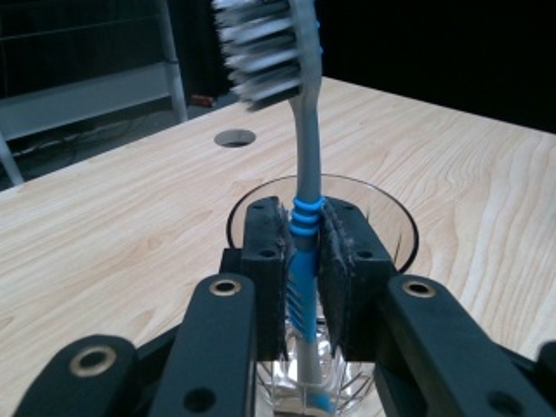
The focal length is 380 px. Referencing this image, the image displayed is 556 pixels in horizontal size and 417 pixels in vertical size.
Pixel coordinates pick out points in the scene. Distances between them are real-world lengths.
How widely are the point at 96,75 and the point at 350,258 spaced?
1.870 metres

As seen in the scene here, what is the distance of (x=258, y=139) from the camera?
1.462ft

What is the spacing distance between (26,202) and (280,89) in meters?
0.353

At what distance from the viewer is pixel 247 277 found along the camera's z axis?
8.0 centimetres

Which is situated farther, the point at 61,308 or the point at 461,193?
the point at 461,193

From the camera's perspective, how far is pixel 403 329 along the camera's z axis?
0.212ft

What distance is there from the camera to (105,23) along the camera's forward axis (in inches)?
58.82

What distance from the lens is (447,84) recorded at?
3.175 feet

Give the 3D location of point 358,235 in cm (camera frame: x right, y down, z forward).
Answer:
(1.8, 0.6, 8.7)

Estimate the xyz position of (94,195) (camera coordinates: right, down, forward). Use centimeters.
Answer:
(-17.6, -1.3, 35.3)

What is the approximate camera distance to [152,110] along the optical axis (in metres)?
2.113

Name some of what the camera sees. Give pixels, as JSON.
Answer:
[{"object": "clear patterned glass", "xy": [398, 230]}]

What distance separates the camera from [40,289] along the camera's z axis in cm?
25.8

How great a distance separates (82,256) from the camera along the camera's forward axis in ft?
0.939

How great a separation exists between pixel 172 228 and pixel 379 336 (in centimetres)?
26.0

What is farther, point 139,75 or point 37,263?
point 139,75

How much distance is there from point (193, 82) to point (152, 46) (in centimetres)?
56.7

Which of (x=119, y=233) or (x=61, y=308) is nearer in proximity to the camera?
(x=61, y=308)
